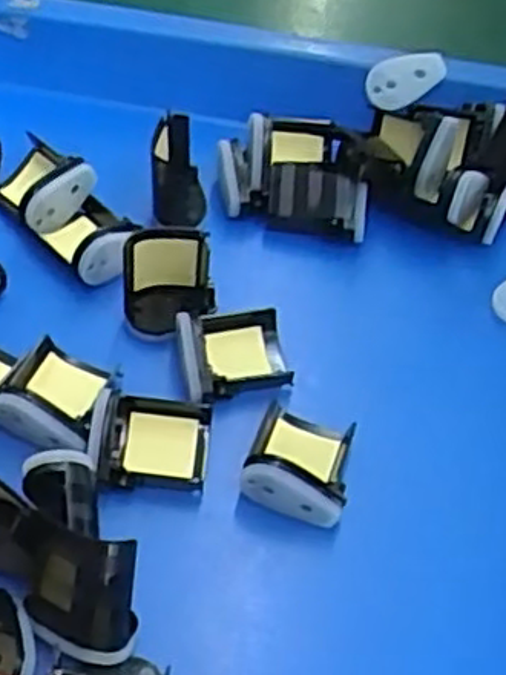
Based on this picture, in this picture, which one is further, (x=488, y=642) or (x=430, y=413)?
(x=430, y=413)

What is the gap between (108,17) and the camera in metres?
0.430

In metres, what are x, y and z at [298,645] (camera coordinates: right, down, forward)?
(0.015, 0.099, 0.291)

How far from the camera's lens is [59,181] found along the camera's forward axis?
374mm

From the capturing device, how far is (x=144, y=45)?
43.0 cm

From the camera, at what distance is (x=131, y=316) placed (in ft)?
1.181

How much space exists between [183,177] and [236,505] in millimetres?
153

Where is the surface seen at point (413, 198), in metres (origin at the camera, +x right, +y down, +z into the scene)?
(0.068, -0.059, 0.396)

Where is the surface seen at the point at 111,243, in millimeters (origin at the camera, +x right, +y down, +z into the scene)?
(-57, -37, 364)

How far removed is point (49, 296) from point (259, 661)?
168mm

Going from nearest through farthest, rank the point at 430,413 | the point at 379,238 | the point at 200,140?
1. the point at 430,413
2. the point at 379,238
3. the point at 200,140

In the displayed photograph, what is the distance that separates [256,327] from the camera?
1.184 feet

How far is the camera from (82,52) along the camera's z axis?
0.437 meters

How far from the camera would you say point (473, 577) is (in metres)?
0.315

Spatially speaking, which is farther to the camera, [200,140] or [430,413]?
[200,140]

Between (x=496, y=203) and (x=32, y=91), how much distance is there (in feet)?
0.741

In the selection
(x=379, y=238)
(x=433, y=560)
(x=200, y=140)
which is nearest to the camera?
(x=433, y=560)

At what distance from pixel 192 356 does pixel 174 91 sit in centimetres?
16.0

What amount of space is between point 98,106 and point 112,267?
0.385ft

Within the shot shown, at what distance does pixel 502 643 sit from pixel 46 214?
0.240m

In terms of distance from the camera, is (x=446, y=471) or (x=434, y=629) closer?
(x=434, y=629)

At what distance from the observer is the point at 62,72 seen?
44.3 centimetres

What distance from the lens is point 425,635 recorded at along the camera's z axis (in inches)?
11.80
